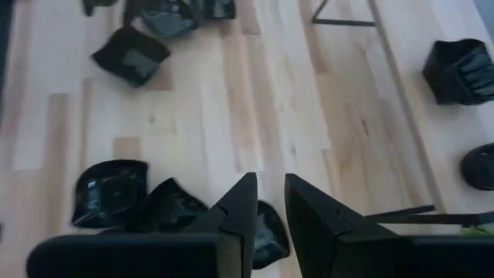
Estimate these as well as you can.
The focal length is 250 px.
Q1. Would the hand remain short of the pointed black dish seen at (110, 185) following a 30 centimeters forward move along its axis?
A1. no

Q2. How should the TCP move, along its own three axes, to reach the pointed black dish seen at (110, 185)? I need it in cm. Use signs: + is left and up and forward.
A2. 18.8, -11.5, 18.6

